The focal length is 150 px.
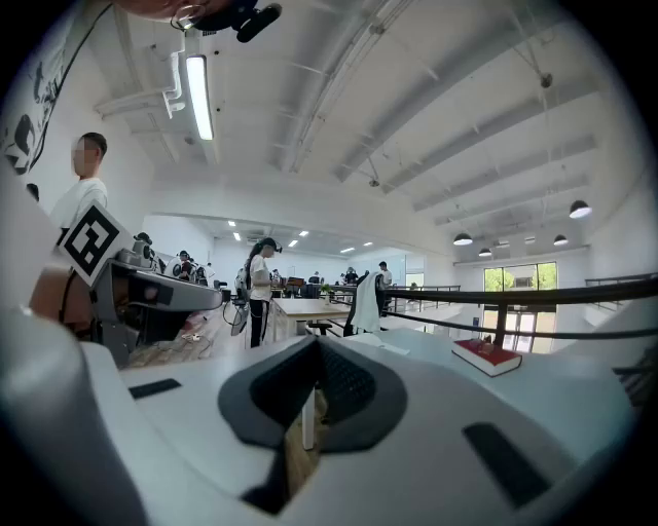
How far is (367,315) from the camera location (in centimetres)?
117.2

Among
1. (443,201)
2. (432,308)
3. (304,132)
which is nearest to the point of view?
(304,132)

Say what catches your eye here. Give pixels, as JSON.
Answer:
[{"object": "red book", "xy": [486, 355]}]

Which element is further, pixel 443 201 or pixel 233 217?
pixel 443 201

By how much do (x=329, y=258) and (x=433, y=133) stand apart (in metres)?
4.71

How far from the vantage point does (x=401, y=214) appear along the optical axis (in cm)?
456.0

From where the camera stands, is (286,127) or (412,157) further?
(412,157)

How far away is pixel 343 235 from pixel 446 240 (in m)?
4.88

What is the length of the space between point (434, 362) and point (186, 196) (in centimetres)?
410.8

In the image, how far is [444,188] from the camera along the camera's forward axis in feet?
11.69

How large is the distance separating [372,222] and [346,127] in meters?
2.43

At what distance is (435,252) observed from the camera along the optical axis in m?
5.08

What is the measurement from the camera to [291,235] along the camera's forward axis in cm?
546.2

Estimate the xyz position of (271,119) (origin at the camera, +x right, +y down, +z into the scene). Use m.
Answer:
(-0.854, -2.341, 1.967)

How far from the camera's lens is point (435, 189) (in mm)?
3698

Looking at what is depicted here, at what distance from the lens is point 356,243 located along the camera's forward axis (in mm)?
5223

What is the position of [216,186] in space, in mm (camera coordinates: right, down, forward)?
(-2214, -1548, 2660)

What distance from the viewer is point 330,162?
125.41 inches
